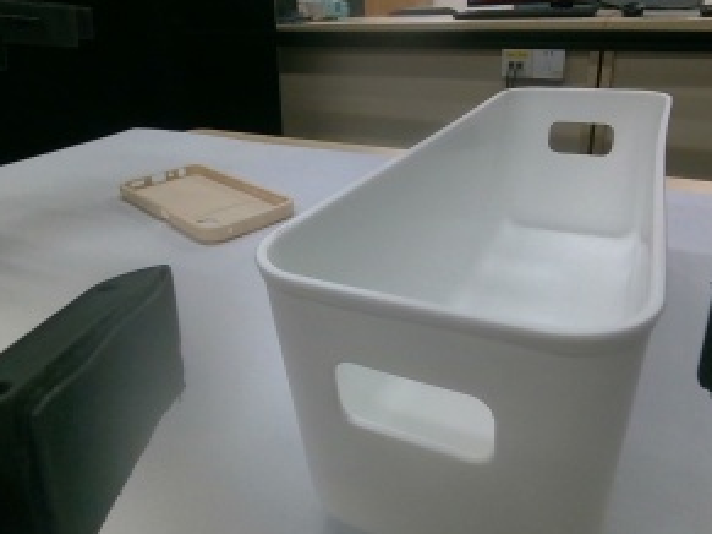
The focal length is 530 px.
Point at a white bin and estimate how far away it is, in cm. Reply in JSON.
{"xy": [466, 282], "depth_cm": 31.2}
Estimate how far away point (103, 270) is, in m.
0.347
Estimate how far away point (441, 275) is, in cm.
28.3
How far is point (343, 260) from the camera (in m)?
0.186
